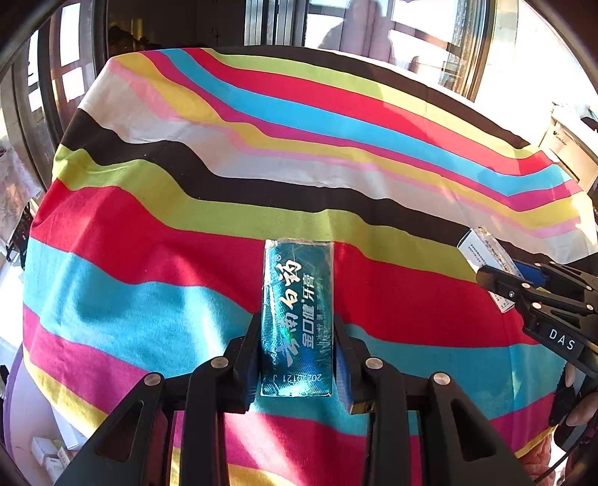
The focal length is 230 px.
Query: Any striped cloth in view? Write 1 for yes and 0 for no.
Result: 1
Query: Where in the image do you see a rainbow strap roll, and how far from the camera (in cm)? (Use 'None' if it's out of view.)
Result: None
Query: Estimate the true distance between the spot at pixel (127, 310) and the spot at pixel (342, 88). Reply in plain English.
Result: The vector from the spot at pixel (127, 310) to the spot at pixel (342, 88) has a length of 46.4cm.
